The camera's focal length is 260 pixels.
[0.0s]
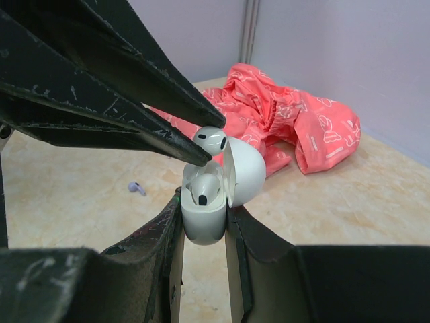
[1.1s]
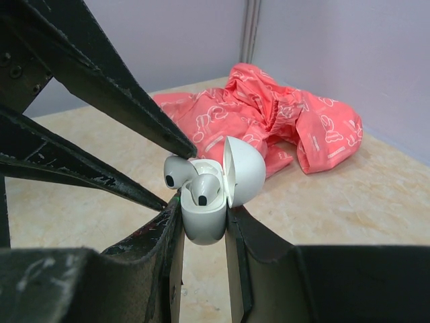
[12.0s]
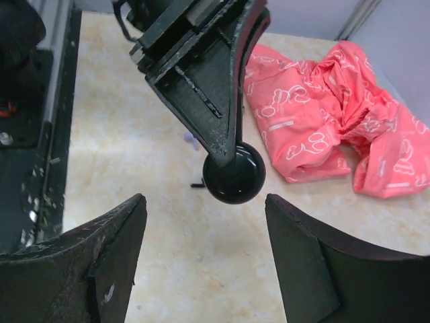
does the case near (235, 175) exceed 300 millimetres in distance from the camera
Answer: no
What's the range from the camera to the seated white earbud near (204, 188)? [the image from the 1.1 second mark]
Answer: Approximately 114 millimetres.
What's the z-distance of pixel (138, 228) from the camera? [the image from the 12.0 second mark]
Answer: Roughly 133 millimetres.
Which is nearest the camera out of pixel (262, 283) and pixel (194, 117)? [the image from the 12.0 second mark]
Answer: Pixel (194, 117) is in front.
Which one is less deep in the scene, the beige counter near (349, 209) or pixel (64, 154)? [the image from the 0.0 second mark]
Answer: The beige counter near (349, 209) is nearer the lens.
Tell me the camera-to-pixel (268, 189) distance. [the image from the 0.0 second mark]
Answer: It's about 451 millimetres away.
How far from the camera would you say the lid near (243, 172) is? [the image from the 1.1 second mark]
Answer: Maybe 109 millimetres.
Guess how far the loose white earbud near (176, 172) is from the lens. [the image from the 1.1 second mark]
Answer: The depth is 122 millimetres.
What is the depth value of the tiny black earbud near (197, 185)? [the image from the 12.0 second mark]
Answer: It's roughly 390 millimetres from the lens.
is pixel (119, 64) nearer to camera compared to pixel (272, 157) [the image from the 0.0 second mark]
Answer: yes
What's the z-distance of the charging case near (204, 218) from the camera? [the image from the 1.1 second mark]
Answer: Maybe 110 millimetres.
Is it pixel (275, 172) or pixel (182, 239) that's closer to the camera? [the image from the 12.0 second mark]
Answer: The nearer one is pixel (182, 239).
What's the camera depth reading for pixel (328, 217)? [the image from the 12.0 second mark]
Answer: 422 millimetres from the camera.
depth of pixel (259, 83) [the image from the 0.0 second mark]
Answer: Depth: 526 millimetres.
